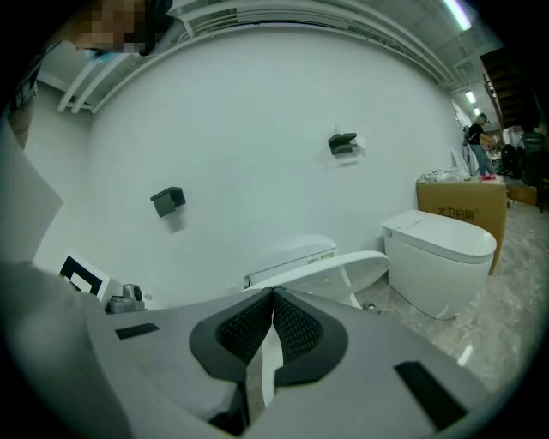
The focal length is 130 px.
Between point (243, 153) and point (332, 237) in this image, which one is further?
point (332, 237)

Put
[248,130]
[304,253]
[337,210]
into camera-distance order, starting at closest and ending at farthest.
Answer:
[304,253]
[248,130]
[337,210]

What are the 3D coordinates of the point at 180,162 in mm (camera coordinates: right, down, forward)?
(-581, -355, 649)

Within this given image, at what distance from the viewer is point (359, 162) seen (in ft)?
2.410

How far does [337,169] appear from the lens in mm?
730

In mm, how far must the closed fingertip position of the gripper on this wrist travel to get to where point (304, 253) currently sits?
381

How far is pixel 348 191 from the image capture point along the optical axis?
75.4cm

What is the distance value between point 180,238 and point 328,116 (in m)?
1.243

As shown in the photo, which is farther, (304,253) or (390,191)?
(390,191)

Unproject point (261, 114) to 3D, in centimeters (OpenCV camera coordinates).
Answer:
(-8.6, -63.8, 64.8)

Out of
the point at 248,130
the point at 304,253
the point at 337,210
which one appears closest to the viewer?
the point at 304,253

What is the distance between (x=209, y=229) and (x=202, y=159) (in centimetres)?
41.5

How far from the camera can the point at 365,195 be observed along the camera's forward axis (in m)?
0.768

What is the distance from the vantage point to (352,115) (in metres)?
0.686

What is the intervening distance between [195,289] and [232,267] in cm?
36.0

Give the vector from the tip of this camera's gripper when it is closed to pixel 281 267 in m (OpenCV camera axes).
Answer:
(0.031, 0.122, 0.359)

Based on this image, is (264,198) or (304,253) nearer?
(304,253)

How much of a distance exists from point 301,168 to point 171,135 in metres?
0.867

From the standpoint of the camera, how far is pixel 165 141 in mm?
616

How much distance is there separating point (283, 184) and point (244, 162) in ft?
0.832

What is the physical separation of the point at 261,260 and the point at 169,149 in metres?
0.882

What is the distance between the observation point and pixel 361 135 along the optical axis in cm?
70.9

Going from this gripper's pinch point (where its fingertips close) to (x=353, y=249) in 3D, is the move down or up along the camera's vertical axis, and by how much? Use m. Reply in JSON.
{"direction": "down", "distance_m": 0.149}

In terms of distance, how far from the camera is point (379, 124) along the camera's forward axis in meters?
0.706

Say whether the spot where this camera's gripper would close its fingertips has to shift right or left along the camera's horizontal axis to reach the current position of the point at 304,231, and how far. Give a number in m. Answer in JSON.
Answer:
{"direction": "right", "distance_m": 0.179}

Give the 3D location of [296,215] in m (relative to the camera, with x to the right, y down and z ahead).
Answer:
(0.122, -0.027, 0.748)

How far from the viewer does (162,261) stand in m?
0.721
